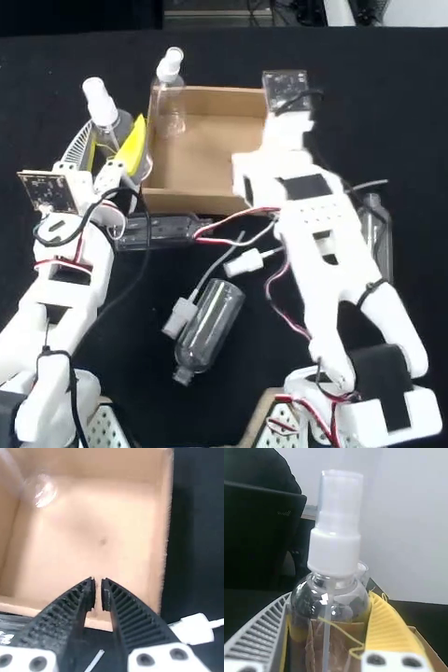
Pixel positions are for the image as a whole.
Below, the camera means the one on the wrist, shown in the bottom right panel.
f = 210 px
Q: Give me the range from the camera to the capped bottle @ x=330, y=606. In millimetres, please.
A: 100 millimetres.
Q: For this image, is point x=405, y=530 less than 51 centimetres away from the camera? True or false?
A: False.
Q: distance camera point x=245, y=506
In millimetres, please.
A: 471 millimetres.
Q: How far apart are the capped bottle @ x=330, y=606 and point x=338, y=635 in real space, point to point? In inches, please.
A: 0.6 inches.
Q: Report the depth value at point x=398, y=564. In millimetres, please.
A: 1120 millimetres.
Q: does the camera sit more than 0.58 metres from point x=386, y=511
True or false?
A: True.
